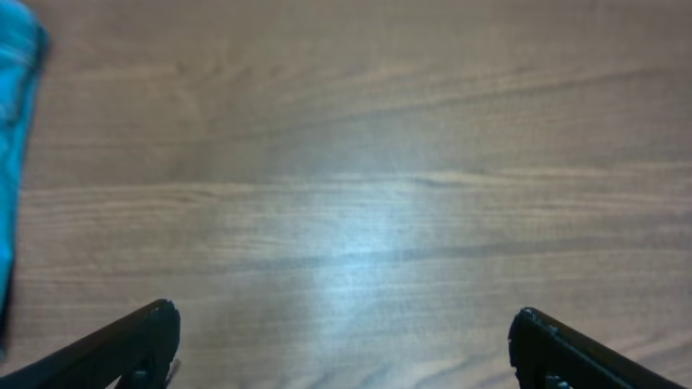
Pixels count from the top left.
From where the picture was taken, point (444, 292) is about 30.1cm away.
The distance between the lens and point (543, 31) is 40.6cm.
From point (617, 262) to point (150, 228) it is 42.2cm.
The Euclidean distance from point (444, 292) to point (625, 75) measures 34.1cm.
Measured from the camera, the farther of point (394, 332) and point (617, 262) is point (617, 262).
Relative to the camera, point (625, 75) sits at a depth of 40.2cm.
